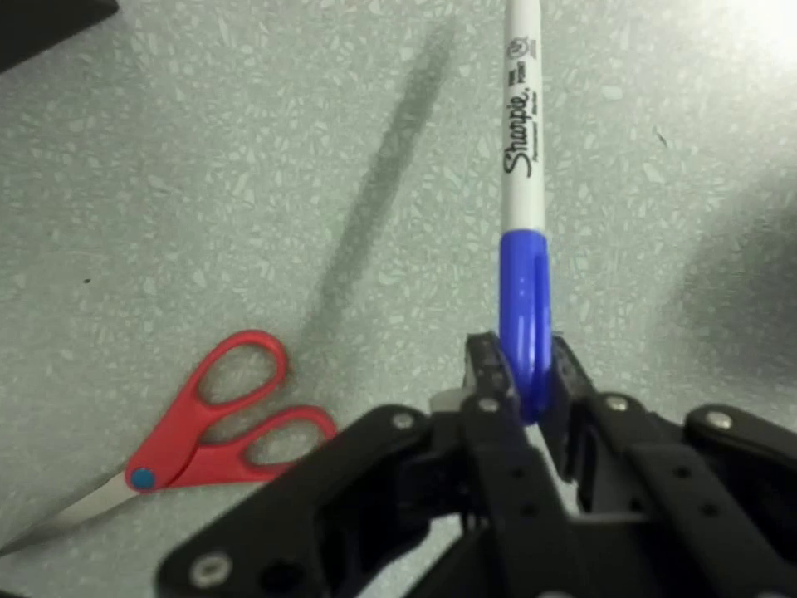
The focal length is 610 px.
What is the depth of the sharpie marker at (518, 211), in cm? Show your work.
Physical size ~ 1.1 cm
Opposite edges: (502, 211), (545, 211)
Apparent size = 545 - 502 = 43 px
Depth = focal length * physical size / apparent size = 610 * 1.1 / 43 = 15.6 cm
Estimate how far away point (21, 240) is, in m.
0.259
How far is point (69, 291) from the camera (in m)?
0.266
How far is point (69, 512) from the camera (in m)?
0.290
